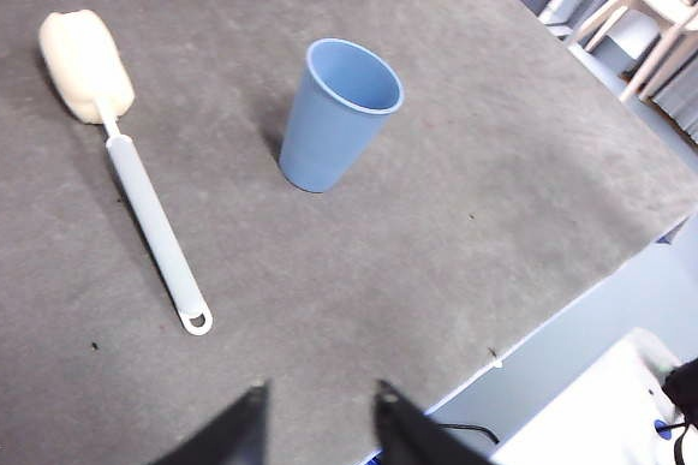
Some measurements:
Numbering the items starting from the image's left edge, which gets number 1, the handle or the cup?
A. the handle
B. the cup
A
If you spun the picture half a turn, which of the handle or the cup would sit higher in the frame?
A. the handle
B. the cup
A
If columns are counted from the image's left edge, is the handle's column number minus the cup's negative or positive?
A. positive
B. negative
B
